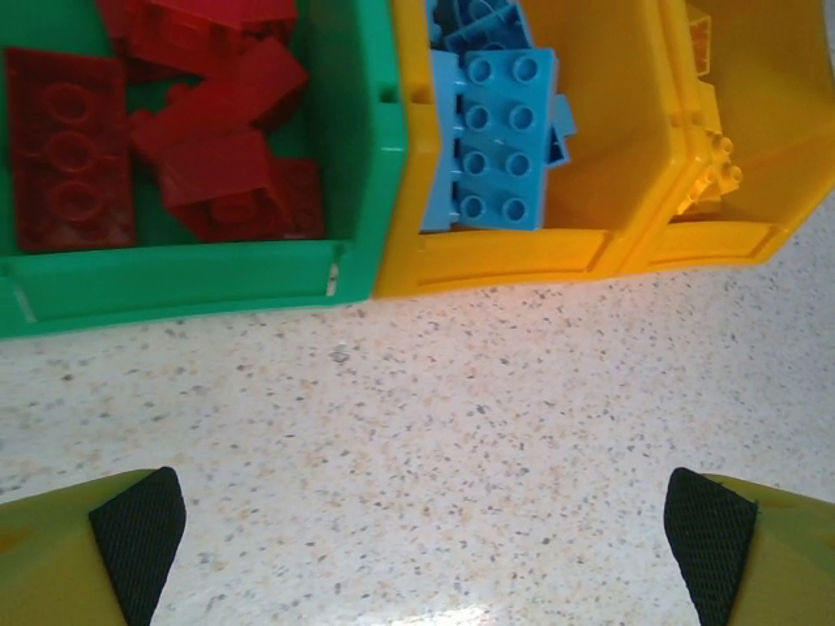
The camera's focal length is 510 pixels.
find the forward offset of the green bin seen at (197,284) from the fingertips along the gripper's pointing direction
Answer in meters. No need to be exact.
Around 0.08 meters forward.
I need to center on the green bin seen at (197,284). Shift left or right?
Left, as far as I can tell.
